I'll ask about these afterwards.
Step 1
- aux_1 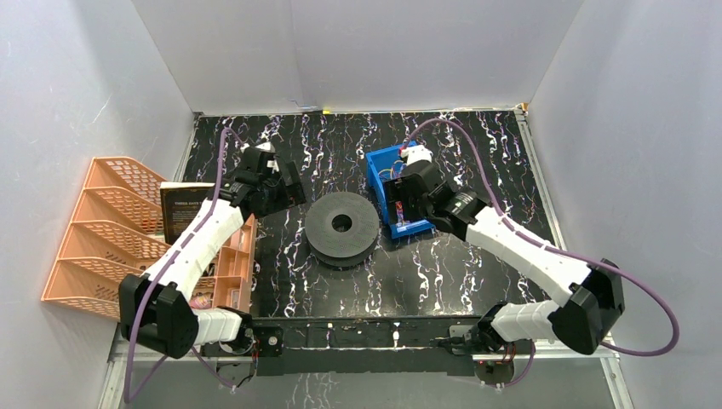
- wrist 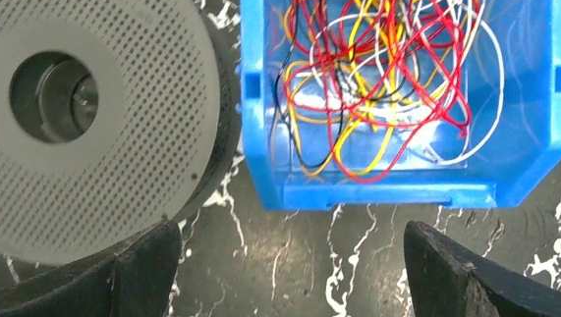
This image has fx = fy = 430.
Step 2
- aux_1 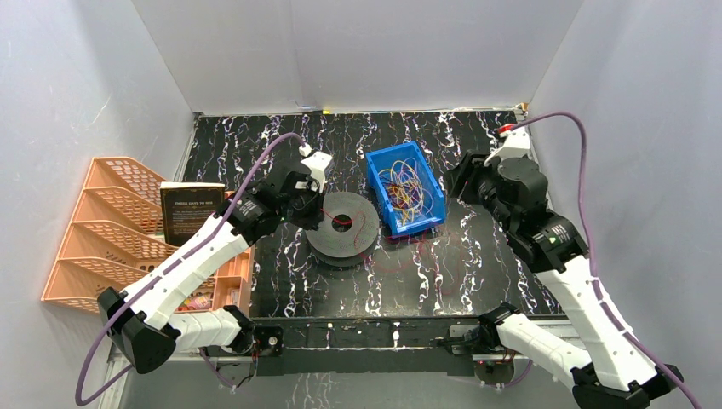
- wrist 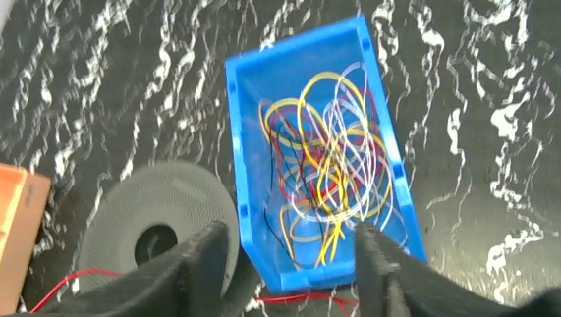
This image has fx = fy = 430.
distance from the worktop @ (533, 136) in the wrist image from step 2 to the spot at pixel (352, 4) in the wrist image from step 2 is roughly 292 millimeters
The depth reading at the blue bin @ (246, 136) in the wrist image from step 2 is 429 millimeters.
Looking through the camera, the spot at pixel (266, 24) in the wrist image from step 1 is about 206 millimeters away.
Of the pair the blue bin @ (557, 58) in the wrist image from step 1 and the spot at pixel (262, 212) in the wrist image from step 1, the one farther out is the spot at pixel (262, 212) in the wrist image from step 1.
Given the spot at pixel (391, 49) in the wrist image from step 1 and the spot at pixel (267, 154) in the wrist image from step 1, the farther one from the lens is the spot at pixel (391, 49) in the wrist image from step 1.
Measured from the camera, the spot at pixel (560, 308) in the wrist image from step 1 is 63 millimeters away.
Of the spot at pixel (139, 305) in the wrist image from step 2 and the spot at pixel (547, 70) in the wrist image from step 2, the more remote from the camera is the spot at pixel (547, 70) in the wrist image from step 2.
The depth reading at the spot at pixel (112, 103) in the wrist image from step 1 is 255 millimeters.
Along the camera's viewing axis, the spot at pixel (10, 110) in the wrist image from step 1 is 262 millimeters out.
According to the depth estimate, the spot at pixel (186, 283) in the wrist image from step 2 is 94 millimeters from the camera.
